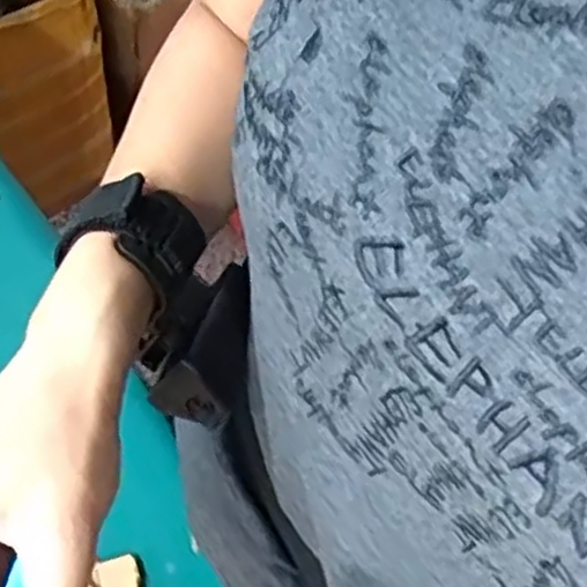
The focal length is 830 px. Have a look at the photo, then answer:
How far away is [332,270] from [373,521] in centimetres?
9.1

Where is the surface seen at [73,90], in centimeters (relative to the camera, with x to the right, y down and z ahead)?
(-34.2, -31.6, 125.3)

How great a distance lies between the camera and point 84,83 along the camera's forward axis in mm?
1264

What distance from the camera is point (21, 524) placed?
25.1 cm

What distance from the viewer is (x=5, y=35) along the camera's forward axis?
1089mm

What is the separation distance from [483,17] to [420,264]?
0.058 metres

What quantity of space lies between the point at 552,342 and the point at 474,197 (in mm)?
36

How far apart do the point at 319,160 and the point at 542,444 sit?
0.085m

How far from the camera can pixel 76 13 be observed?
3.841 feet

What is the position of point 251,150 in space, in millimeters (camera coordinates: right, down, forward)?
(-12, -40, 230)

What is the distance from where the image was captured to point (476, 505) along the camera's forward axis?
0.218 meters

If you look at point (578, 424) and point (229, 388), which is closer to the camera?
point (578, 424)

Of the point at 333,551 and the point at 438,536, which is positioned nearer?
the point at 438,536

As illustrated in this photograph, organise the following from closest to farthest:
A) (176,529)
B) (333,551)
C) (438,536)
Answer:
(438,536)
(333,551)
(176,529)

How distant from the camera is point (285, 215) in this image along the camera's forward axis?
22.4 cm

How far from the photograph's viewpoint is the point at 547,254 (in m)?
0.185

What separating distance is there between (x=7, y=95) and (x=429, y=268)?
1091 mm

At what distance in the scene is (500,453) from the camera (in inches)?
7.87

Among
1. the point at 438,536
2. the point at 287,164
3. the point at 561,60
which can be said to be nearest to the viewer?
the point at 561,60

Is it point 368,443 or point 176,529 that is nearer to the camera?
point 368,443

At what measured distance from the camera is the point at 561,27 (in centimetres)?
17.4

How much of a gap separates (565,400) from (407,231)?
2.01 inches

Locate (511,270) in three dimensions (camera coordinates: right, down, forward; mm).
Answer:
(48, -5, 190)
